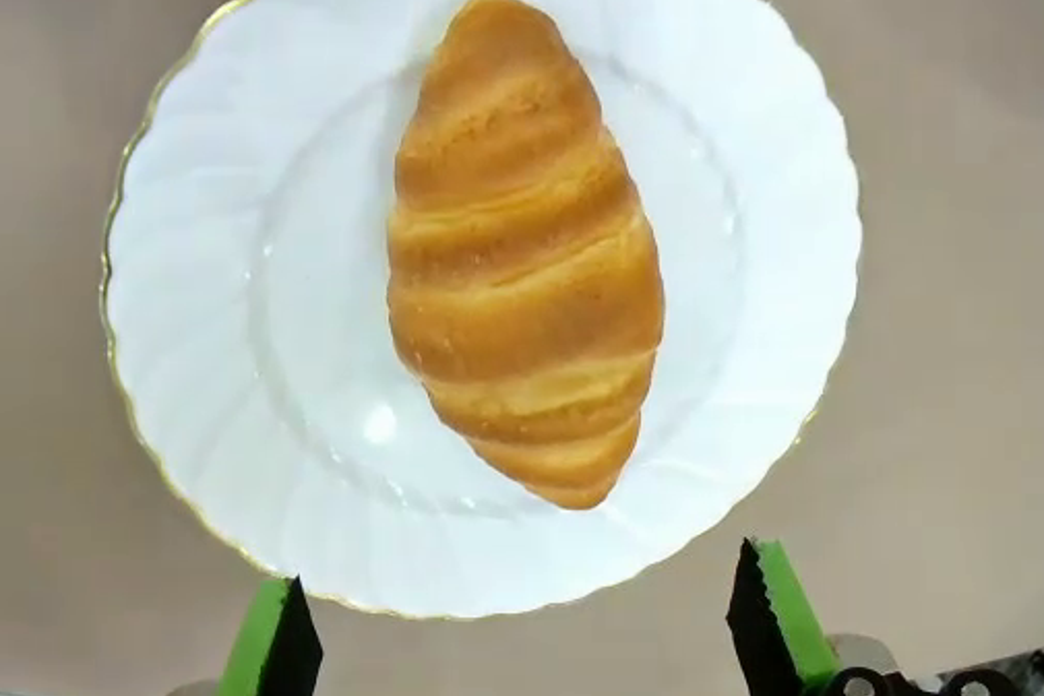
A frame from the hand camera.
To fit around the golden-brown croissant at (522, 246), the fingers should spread 64 mm.
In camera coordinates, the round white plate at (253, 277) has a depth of 189 mm.
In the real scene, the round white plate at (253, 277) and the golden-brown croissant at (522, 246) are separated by 72 mm, point to point.
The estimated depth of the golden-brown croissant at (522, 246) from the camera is 165 mm.
